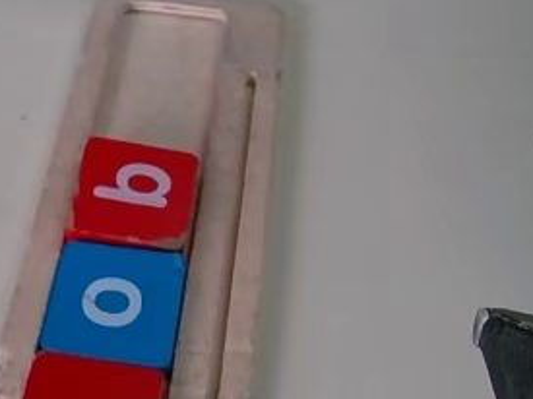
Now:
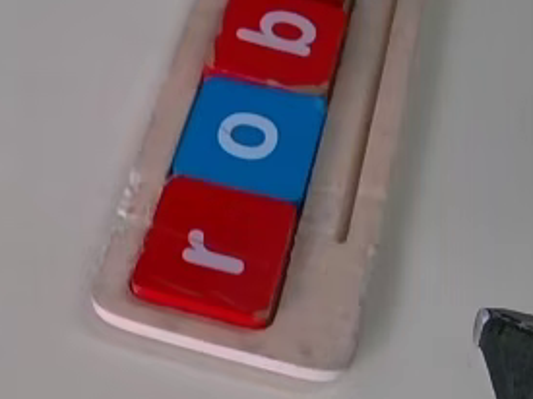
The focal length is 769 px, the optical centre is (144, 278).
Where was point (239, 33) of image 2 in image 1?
[96, 191]
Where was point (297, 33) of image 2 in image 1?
[153, 185]
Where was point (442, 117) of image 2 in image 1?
[301, 256]
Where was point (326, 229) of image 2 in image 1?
[197, 390]
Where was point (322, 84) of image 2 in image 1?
[181, 236]
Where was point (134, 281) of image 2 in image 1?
out of view
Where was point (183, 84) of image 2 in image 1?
[45, 248]
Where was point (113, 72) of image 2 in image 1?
out of view
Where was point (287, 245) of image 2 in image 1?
out of view
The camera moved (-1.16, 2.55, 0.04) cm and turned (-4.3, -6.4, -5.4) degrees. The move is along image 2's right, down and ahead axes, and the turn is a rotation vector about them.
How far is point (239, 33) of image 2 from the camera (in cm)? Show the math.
Same point in image 1: (96, 191)
Lens distortion: small
With the camera's turn undone = (96, 191) rotated by (4.3, 6.4, 5.4) degrees = (193, 132)
Disparity in y = 132 − 33 = 99 px
Pixels from centre = 132 − 278 = -146 px
Depth = (focal length × move down − pixels from centre × move ahead) / disparity = (769 × 2.55 − (-146) × 0.04) / 99 = (1960.95 − (-5.84)) / 99 = 1966.79 / 99 = 19.9 cm
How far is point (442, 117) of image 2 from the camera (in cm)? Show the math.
Same point in image 1: (301, 256)
Lens distortion: small
With the camera's turn undone = (301, 256) rotated by (4.3, 6.4, 5.4) degrees = (398, 216)
Disparity in y = 216 − 117 = 99 px
Pixels from centre = 216 − 278 = -62 px
Depth = (focal length × move down − pixels from centre × move ahead) / disparity = (769 × 2.55 − (-62) × 0.04) / 99 = (1960.95 − (-2.48)) / 99 = 1963.43 / 99 = 19.8 cm
